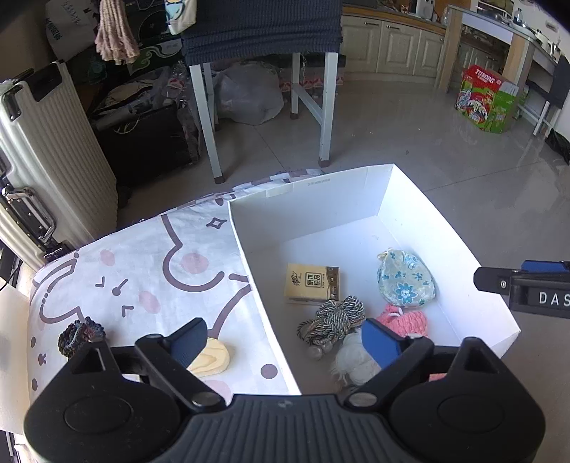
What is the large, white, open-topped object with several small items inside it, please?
An open white box.
Need depth of the white box at 320,199 from the camera. Reply in plain English.
Its depth is about 377 millimetres.
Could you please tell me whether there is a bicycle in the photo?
No, there is no bicycle in the photo.
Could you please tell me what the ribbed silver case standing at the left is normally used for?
It is normally used for carrying clothes and belongings when travelling.
